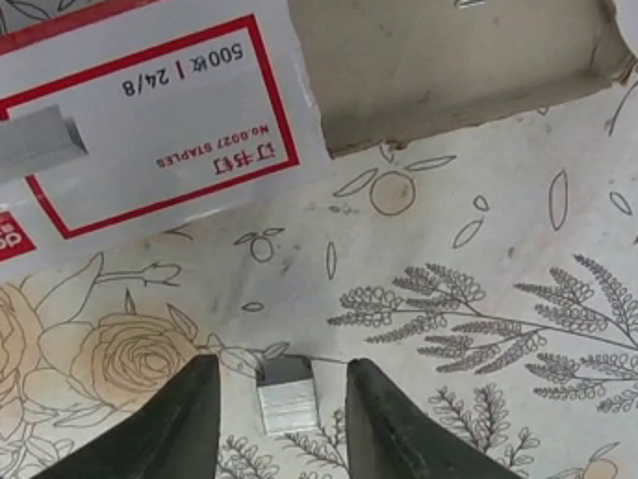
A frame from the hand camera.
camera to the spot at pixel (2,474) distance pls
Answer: 163 millimeters.
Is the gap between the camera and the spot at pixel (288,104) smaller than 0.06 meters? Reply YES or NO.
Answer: NO.
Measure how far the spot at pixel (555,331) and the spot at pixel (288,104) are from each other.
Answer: 87 millimeters.
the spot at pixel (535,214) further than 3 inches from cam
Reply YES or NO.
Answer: YES.
